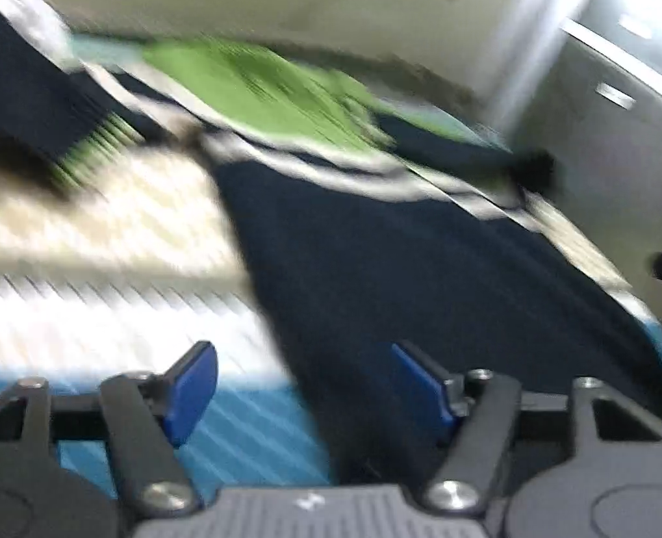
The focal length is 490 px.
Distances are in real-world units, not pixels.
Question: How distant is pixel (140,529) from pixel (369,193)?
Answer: About 31.9 centimeters

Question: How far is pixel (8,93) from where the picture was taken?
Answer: About 20.5 centimeters

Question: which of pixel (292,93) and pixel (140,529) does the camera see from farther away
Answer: Pixel (292,93)

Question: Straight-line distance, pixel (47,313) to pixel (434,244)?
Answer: About 24.9 centimeters

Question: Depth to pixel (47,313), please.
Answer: About 16.3 centimeters

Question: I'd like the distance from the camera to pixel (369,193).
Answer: About 35.5 centimeters

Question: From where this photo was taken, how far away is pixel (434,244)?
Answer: About 33.3 centimeters

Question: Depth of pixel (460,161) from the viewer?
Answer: About 47.2 centimeters

